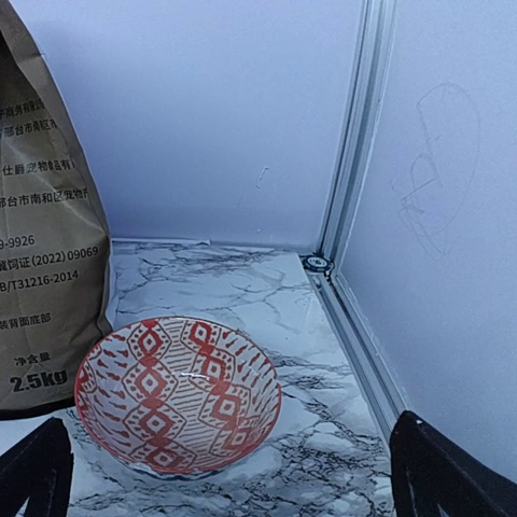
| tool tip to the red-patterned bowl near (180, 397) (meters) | 0.165 |
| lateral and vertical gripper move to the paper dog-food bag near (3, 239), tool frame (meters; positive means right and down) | -0.117, -0.021 |
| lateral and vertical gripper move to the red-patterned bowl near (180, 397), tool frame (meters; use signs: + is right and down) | -0.034, 0.110 |
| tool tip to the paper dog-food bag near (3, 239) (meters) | 0.152 |
